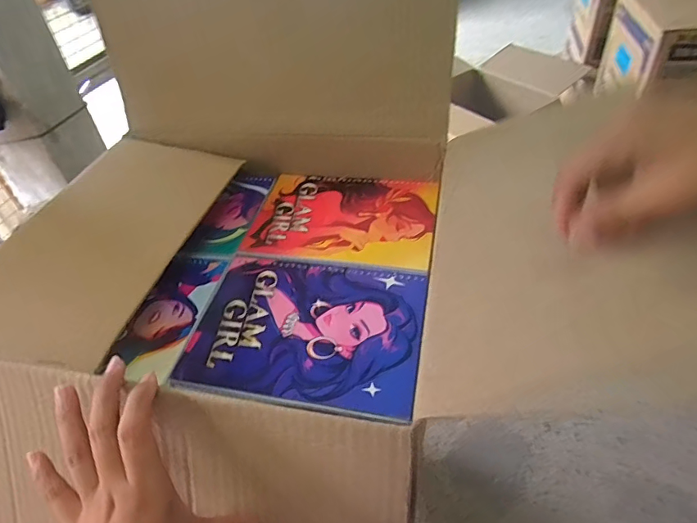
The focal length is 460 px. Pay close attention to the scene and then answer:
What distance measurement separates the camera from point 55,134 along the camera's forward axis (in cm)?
166.8

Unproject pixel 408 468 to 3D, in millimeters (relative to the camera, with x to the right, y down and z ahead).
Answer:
(35, 123, 274)

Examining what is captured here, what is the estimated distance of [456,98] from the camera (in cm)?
186.0

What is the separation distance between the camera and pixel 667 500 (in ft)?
4.158

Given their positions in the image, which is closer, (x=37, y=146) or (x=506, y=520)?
(x=506, y=520)

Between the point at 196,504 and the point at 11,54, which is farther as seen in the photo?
the point at 11,54

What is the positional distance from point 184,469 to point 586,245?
0.303 metres

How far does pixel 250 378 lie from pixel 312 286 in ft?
0.354

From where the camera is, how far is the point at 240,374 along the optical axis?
0.370m

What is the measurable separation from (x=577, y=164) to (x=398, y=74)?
0.276 metres

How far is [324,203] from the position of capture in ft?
1.724

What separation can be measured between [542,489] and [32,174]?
208.8cm

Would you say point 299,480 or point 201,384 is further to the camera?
point 201,384

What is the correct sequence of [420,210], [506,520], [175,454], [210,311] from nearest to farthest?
[175,454] → [210,311] → [420,210] → [506,520]

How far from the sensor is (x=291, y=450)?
0.955ft

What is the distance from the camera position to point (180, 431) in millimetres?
307

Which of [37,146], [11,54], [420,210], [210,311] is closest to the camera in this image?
[210,311]

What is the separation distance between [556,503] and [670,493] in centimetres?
30.4

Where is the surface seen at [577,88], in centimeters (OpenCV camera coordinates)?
(80.3, -60.9, 164.9)

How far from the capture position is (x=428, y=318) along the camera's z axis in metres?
0.324

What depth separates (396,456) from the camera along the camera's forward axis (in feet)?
0.890

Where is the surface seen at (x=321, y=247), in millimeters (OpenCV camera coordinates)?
(-29, -15, 473)

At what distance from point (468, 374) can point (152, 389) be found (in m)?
0.198
